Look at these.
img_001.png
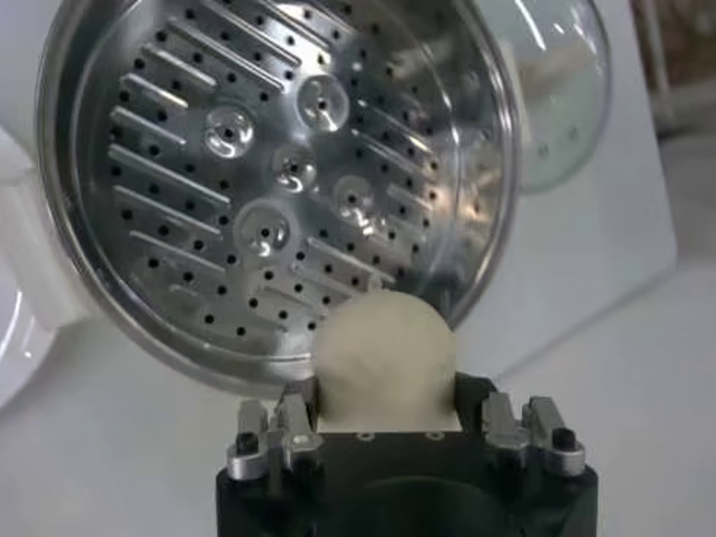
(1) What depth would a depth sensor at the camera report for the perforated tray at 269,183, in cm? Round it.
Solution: 35 centimeters
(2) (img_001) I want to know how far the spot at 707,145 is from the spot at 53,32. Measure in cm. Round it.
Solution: 147 centimeters
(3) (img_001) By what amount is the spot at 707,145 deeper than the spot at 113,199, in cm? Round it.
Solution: 92 centimeters
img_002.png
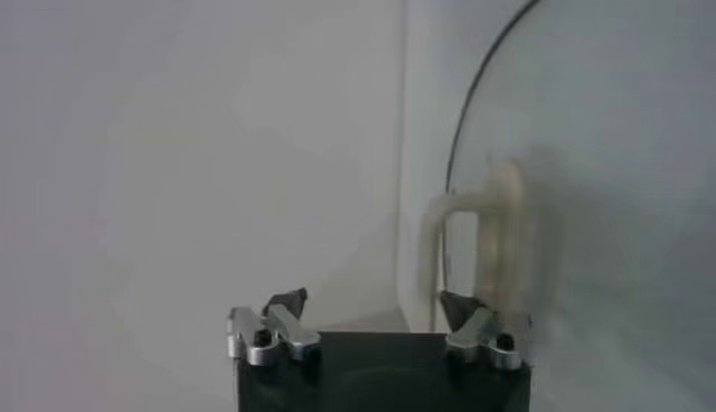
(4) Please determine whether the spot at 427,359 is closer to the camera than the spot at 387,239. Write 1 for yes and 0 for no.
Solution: 1
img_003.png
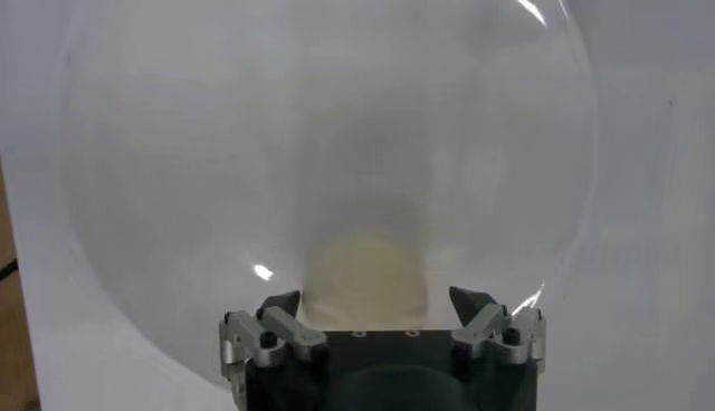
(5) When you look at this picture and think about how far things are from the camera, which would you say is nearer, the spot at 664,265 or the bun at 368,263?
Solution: the bun at 368,263
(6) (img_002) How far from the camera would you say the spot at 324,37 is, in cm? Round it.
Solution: 46 centimeters
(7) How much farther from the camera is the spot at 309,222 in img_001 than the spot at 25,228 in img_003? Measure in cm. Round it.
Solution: 15 centimeters
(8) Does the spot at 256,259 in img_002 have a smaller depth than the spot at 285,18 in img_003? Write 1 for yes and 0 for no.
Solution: 0
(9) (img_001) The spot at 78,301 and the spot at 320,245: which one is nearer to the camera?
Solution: the spot at 78,301
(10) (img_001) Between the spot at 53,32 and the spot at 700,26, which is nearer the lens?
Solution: the spot at 53,32
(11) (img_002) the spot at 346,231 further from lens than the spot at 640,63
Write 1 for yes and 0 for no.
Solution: 1
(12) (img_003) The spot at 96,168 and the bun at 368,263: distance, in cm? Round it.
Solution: 17 centimeters
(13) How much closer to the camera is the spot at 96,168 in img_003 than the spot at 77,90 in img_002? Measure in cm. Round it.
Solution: 24 centimeters
